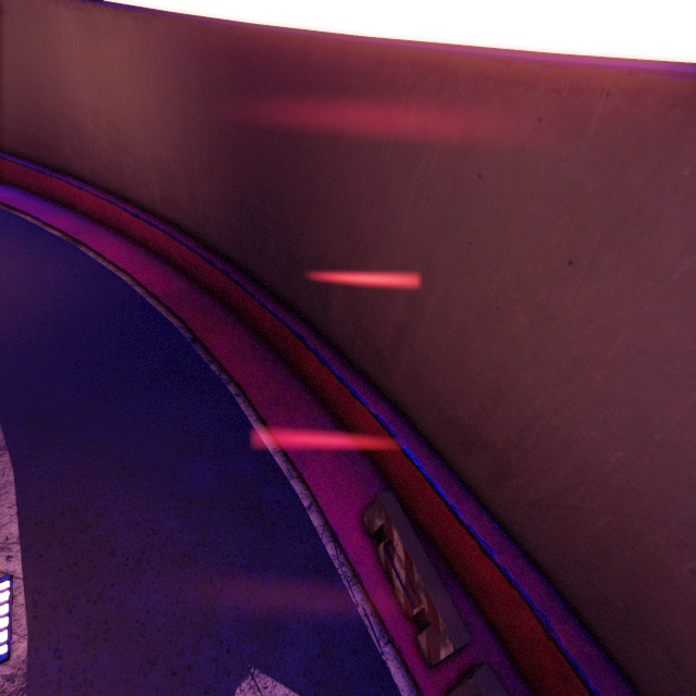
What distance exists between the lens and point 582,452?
4.72 m

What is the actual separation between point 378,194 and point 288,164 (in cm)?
316

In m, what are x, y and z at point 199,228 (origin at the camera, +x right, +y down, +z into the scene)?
(-5.47, -4.39, 12.83)

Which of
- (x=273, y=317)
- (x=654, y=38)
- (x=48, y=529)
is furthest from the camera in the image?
(x=273, y=317)

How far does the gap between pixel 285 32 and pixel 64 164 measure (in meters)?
14.9

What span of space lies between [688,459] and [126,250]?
17.4 meters

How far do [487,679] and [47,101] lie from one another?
23139 millimetres

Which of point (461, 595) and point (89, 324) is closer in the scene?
point (461, 595)

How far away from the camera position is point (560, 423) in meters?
4.89

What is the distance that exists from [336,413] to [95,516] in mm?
5293

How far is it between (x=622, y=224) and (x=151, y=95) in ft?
46.3

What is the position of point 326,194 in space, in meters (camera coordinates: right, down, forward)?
(-0.49, -3.52, 7.97)

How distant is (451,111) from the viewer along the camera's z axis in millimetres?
5188

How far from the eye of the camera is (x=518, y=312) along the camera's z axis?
5.08 metres

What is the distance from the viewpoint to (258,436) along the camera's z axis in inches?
332

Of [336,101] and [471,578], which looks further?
[336,101]

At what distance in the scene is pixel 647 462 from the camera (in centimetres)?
411

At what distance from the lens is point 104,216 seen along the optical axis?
15.5 metres

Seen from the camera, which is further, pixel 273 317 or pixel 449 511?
pixel 273 317

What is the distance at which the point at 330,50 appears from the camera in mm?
6637

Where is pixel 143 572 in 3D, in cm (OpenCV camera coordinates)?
(-347, 380, 589)

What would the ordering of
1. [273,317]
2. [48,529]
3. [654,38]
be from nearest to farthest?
[654,38], [48,529], [273,317]

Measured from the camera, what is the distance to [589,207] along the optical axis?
4074mm
